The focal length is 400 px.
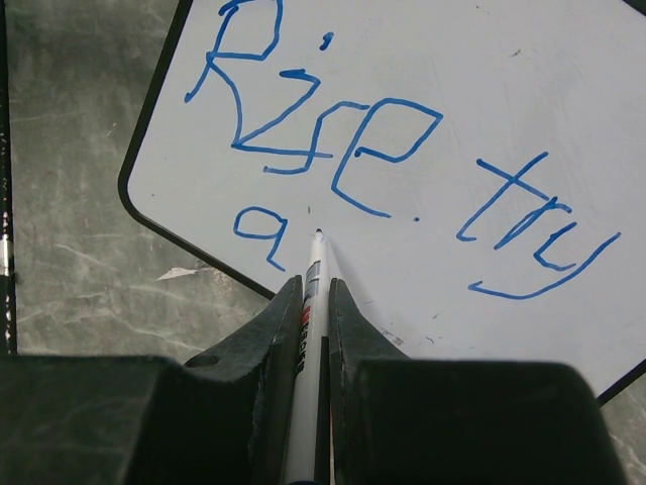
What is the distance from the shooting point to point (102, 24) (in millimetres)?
318

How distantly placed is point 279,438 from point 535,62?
0.565 feet

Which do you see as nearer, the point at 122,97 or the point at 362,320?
the point at 362,320

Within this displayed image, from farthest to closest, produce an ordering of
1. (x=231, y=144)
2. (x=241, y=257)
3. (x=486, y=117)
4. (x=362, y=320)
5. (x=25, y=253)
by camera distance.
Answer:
(x=25, y=253) → (x=241, y=257) → (x=231, y=144) → (x=486, y=117) → (x=362, y=320)

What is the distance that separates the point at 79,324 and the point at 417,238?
9.24 inches

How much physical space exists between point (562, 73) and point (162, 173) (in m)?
0.20

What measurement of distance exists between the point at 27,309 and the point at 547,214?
0.33 meters

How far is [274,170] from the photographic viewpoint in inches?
7.97

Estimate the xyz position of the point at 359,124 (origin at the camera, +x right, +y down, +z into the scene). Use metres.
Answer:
(0.014, -0.054, 0.187)

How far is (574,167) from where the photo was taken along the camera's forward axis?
0.586 feet

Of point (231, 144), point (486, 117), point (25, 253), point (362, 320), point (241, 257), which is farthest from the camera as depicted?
point (25, 253)

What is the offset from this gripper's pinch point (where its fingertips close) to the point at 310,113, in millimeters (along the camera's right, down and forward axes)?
(-4, -79, 40)

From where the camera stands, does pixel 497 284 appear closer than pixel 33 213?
Yes

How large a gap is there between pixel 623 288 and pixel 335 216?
14.8 cm

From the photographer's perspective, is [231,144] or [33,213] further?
[33,213]

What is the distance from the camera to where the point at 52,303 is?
0.27 metres

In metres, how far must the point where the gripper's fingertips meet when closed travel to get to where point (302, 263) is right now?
0.07

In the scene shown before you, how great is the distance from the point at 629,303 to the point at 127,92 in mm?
357

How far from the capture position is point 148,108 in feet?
0.66

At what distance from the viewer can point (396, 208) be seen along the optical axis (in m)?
0.20

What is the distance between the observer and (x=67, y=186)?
29.1 centimetres

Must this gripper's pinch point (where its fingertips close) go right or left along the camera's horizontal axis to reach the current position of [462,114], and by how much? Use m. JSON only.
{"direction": "right", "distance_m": 0.065}

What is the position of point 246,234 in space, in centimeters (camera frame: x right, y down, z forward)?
(-4.6, -0.3, 21.9)

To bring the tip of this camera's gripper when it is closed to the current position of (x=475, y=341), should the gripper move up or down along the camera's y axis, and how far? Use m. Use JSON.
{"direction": "down", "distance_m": 0.038}

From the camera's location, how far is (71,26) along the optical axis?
318 millimetres

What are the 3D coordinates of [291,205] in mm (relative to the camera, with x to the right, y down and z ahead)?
(-20, -18, 208)

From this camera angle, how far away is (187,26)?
0.598 feet
